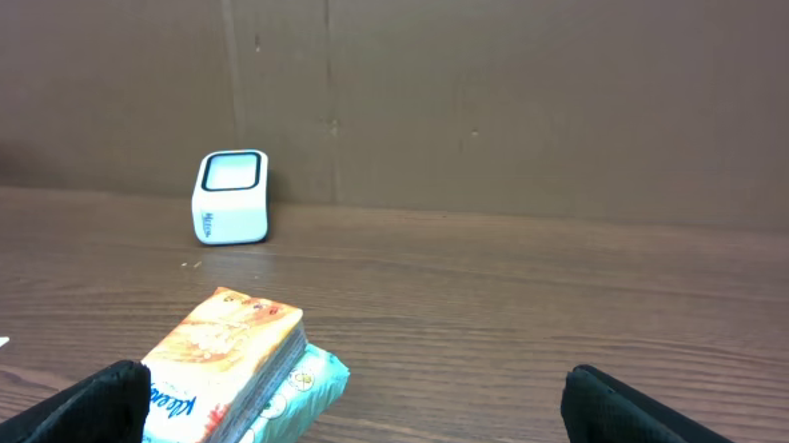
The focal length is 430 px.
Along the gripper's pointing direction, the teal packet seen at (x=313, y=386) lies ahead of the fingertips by 7.7 cm.
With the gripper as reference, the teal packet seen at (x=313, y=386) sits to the left.
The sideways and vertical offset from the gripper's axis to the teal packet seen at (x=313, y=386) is 2.1 cm to the left and 7.6 cm down.
